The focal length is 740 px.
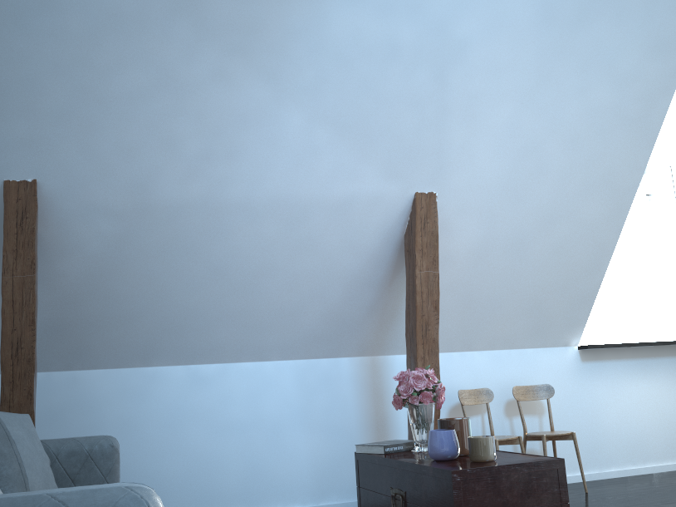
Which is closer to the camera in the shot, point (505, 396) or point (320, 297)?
point (320, 297)

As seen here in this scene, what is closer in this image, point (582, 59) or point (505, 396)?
point (582, 59)

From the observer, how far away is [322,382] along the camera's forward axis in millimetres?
4779

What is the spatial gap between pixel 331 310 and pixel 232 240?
2.75ft

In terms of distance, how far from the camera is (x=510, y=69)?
4.12 meters

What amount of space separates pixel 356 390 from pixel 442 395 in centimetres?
183

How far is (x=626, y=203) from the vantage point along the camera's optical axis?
486cm

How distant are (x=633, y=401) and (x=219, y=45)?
399 centimetres

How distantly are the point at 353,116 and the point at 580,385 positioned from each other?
277 centimetres

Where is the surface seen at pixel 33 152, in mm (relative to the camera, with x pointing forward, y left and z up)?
(3621, 1491, 495)

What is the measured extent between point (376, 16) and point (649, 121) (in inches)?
77.8

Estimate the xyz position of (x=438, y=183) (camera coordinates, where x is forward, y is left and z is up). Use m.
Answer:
(4.37, -0.60, 0.42)

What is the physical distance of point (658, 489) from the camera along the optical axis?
4692mm

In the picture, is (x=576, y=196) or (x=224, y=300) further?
(x=576, y=196)

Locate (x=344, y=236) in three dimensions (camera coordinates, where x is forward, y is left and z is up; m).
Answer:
(4.37, -0.04, 0.10)

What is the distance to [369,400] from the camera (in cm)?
485

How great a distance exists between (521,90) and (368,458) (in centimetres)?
232

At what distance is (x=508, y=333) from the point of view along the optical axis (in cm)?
517

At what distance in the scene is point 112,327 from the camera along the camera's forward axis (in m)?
4.25

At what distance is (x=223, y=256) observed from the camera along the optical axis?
13.8 ft

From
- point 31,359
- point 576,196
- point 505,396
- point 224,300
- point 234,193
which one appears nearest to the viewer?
point 31,359

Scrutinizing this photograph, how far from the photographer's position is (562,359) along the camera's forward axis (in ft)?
17.6

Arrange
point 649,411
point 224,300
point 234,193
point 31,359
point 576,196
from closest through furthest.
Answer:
point 31,359
point 234,193
point 224,300
point 576,196
point 649,411
